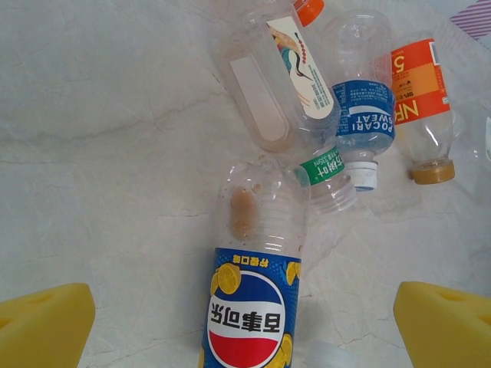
[INFO] required lateral move for the green-label bottle located at (326,172): Right
[INFO] the Pepsi bottle located at (252,303) vertical offset from gripper line, gripper frame: Down by 0.06 m
[INFO] forward fingertip travel left to the Pepsi bottle located at (252,303): 0.06 m
